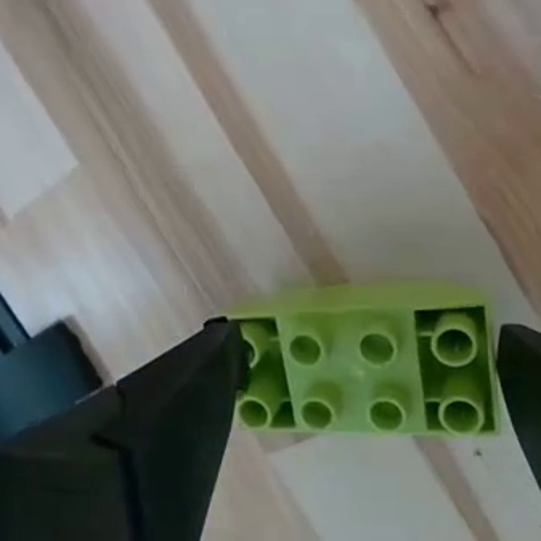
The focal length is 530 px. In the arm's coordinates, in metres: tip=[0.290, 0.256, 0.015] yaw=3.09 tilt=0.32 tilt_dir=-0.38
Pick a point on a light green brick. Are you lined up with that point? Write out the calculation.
Light green brick: at (365, 370)
Where the gripper would land: (371, 342)
Gap right in the picture ~ -0.001 m
Gap up in the picture ~ -0.005 m
Picture right, in the arm's axes = (cos(yaw), sin(yaw)) = (cos(3.09), sin(3.09)) = (-0.999, 0.052)
Picture up, in the arm's axes = (-sin(yaw), cos(yaw)) = (-0.052, -0.999)
Move = gap right * picture right + gap up * picture up = -0.001 * (-0.999, 0.052) + (-0.005) * (-0.052, -0.999) = (0.001, 0.005) m
New position = tip + move = (0.290, 0.256) + (0.001, 0.005) = (0.291, 0.261) m
Length of the move = sqrt(0.001**2 + 0.005**2) = 0.005 m
Lined up (within 0.02 m)? 0.005 < 0.02, so yes
